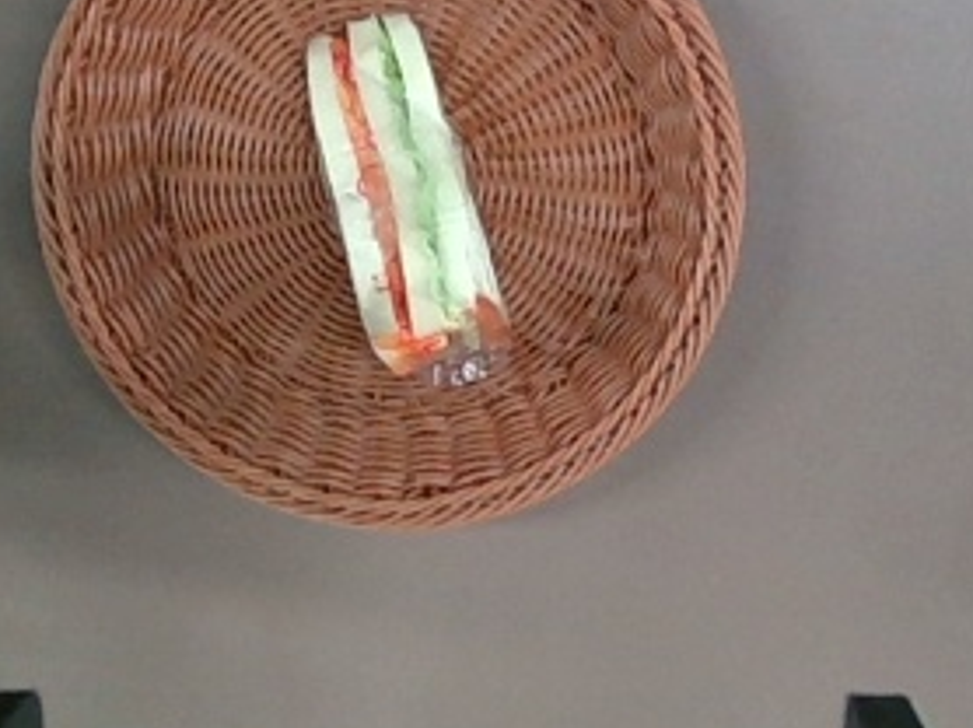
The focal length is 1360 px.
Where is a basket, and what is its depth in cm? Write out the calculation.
Pixel: (190, 246)
Edges: (36, 173), (743, 173)
Apparent size = 743 - 36 = 707 px
True size ≈ 29.1 cm
Distance = focal length × true size / apparent size = 1360 × 29.1 / 707 = 56.0 cm
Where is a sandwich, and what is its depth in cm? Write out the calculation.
Pixel: (411, 225)
Edges: (336, 220), (468, 187)
Apparent size = √((468 - 336)² + (220 - 187)²) = 136 px
True size ≈ 5.2 cm
Distance = focal length × true size / apparent size = 1360 × 5.2 / 136 = 52.0 cm
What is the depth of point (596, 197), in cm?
58.9
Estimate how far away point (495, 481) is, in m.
0.583
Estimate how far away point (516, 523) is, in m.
0.643
